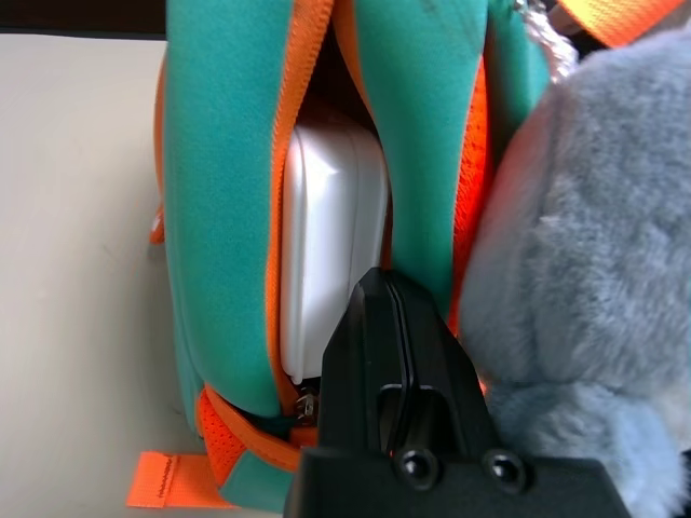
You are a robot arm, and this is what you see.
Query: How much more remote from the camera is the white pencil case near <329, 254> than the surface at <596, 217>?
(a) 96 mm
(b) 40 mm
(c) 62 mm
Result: b
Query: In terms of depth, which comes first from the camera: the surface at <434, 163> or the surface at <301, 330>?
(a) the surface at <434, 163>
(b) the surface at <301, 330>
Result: a
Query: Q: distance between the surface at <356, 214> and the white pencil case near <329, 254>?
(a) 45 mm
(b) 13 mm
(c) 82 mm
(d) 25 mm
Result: b
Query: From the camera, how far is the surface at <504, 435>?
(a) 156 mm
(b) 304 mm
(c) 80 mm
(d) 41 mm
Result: c
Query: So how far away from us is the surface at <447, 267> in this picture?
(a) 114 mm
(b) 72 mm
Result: a
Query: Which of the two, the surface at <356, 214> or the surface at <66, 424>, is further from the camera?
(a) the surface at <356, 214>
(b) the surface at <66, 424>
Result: b
